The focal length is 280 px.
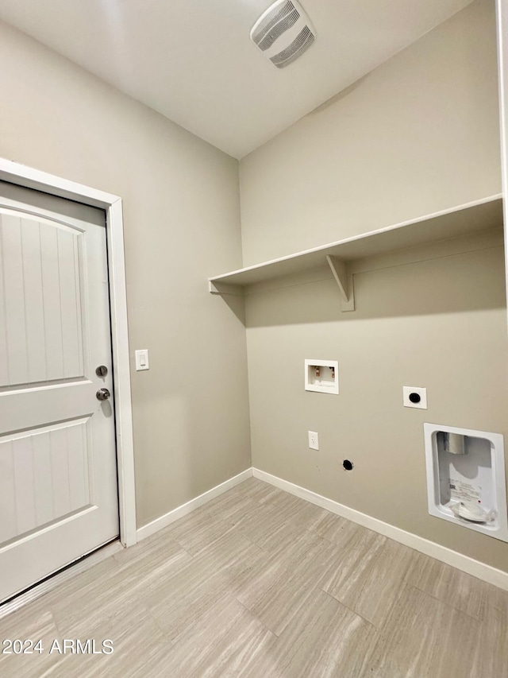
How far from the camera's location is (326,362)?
72.0 inches

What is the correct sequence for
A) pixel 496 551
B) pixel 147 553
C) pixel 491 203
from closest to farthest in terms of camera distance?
1. pixel 491 203
2. pixel 496 551
3. pixel 147 553

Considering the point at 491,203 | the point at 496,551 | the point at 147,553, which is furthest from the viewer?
the point at 147,553

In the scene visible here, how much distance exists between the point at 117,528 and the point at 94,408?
0.73 metres

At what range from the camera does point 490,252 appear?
125 centimetres

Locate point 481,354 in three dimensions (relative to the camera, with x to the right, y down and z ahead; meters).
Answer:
(1.06, 0.07, 1.29)

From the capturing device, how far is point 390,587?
127 cm

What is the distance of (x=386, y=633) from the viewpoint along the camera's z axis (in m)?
1.08

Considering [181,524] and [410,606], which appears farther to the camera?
[181,524]

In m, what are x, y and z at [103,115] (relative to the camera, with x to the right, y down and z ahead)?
(-0.85, -1.26, 1.57)

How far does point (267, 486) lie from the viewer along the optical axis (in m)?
2.18

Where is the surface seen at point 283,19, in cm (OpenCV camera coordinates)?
(14, -151, 131)

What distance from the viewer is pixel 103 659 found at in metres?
1.03

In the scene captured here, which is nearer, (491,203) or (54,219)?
(491,203)

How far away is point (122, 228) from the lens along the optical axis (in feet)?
5.29

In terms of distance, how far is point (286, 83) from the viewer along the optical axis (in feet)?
5.40

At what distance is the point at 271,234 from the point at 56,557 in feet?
7.69

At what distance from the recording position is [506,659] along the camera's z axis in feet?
3.20

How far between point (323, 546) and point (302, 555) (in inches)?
5.5

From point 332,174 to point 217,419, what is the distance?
1.86m

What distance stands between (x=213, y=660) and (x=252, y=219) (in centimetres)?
249

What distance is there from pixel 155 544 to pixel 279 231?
2.18m

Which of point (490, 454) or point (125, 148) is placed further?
point (125, 148)
